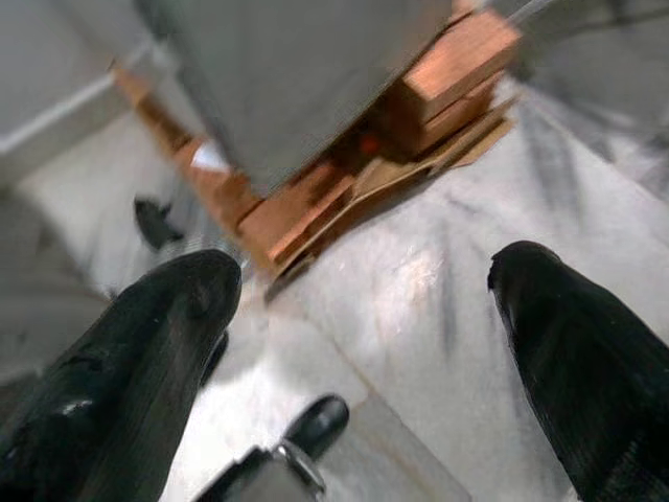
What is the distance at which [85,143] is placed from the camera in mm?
870

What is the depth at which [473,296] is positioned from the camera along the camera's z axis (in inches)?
27.97

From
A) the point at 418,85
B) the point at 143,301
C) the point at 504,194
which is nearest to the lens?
the point at 143,301

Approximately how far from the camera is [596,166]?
2.563 ft

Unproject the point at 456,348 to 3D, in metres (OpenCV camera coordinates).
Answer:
(0.197, 0.167, 0.684)

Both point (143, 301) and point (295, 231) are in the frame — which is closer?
point (143, 301)

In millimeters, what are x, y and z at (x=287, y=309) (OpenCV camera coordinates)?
(-81, 107, 717)

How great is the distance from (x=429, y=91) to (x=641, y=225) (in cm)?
45.3

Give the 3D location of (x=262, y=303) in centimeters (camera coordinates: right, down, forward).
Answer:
(-12.5, 9.9, 72.2)

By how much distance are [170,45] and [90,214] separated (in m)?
0.605

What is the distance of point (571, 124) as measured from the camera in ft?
2.669

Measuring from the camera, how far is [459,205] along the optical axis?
766 millimetres

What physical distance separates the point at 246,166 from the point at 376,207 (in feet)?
1.016

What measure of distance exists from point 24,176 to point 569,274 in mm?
1036

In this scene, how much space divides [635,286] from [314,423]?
574mm

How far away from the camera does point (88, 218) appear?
82.2cm

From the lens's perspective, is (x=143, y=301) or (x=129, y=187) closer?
(x=143, y=301)

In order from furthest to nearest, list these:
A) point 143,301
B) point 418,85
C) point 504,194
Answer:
1. point 504,194
2. point 418,85
3. point 143,301

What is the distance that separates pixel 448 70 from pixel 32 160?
0.813 m

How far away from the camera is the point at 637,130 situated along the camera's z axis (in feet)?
2.643

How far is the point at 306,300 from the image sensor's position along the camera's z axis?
2.364 feet

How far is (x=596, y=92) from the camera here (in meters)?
0.835

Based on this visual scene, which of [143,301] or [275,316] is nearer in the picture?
[143,301]
